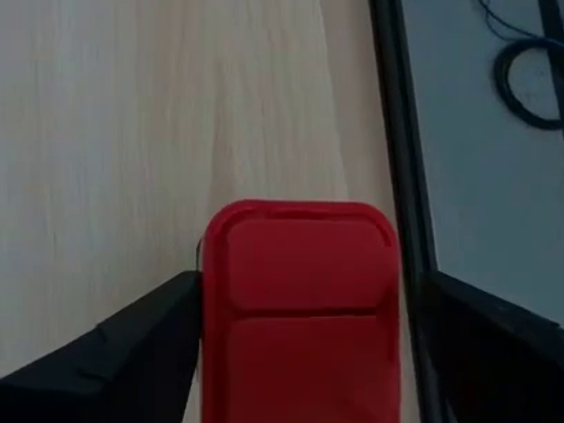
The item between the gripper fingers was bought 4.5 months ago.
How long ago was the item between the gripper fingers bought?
4.5 months ago

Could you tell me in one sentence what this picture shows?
A glossy red object with rounded corners sits between two dark gripper fingers over a pale wood-grain surface, with a black strip and a grey area with a dark cable to the right.

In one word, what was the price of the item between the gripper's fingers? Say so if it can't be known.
Unknown

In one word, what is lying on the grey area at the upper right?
Cable

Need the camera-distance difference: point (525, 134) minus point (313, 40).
The depth of point (525, 134) exceeds that of point (313, 40) by 43.8 inches.

